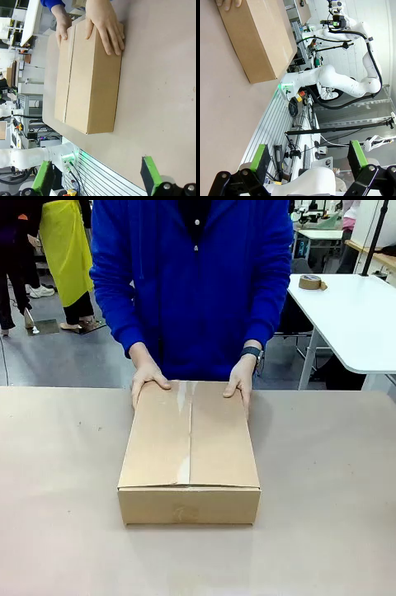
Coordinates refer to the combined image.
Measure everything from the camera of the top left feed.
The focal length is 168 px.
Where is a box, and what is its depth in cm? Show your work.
Position in the image: (89, 79)
Opposite edges: (82, 132), (93, 27)
Size in the image = √((93 - 82)² + (132 - 27)²) = 106 px
Actual size ≈ 30.8 cm
Distance = focal length · actual size / size in the image = 168 · 30.8 / 106 = 48.8 cm
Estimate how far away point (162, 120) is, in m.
0.385
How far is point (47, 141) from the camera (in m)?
2.644
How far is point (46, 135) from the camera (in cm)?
258.3
